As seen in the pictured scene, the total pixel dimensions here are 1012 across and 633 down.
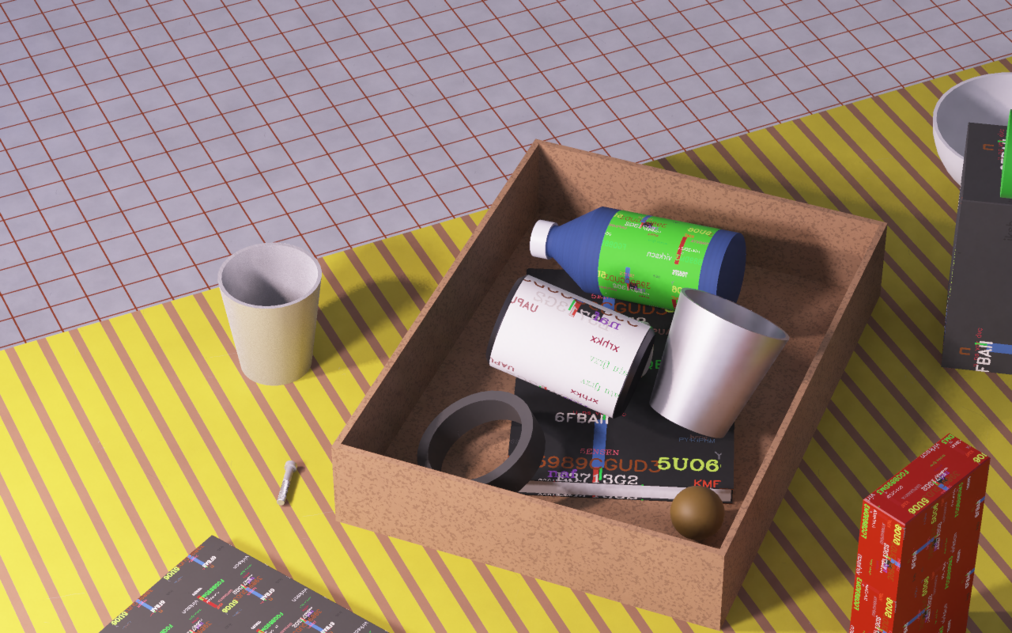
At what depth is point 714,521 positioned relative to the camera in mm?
2080

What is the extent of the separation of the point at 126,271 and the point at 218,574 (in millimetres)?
1528

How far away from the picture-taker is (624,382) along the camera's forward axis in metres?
2.105

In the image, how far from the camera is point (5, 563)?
6.862 ft

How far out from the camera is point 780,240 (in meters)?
2.317

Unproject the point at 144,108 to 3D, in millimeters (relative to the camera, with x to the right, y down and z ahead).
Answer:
(-480, -275, 3802)

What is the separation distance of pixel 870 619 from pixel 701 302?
1.067 ft

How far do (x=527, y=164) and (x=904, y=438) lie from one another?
1.276 ft

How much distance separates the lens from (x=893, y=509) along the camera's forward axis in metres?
1.880

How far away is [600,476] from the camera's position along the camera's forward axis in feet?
6.991

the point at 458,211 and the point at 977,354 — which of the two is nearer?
the point at 977,354

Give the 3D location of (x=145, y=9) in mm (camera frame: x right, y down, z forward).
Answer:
(-501, -425, 3980)

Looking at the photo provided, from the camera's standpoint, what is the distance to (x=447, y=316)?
2236 millimetres

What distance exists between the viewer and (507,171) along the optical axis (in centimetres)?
369.4

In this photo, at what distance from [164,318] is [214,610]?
0.348 m

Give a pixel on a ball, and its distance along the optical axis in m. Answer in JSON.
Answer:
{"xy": [697, 513], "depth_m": 2.076}

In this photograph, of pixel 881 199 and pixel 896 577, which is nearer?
pixel 896 577
